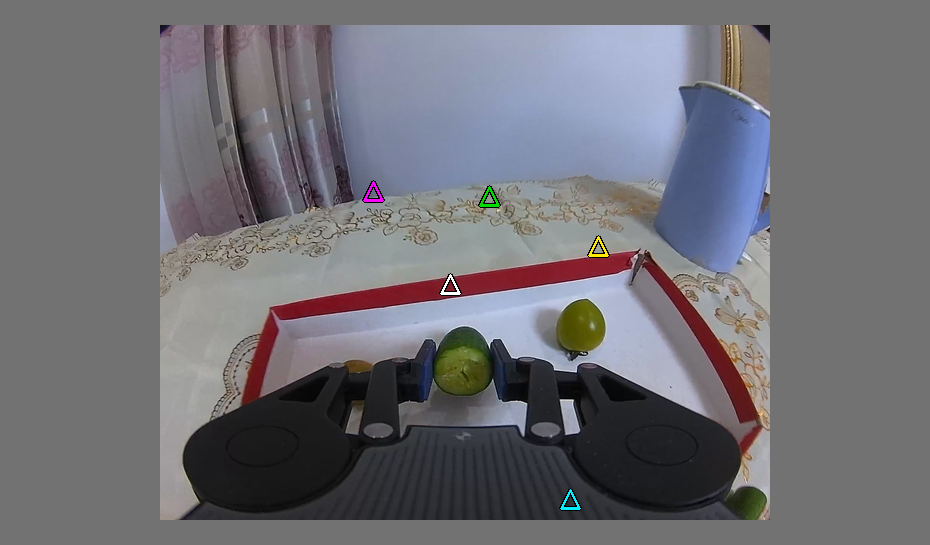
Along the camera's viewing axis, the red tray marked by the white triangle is 20.4 centimeters out.
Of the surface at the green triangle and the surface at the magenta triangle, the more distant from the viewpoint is the surface at the magenta triangle.
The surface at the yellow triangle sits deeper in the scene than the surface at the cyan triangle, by 25.6 centimeters.
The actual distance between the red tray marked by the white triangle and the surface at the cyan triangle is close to 17.2 centimeters.
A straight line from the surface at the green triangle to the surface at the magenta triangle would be 83.2 centimeters long.
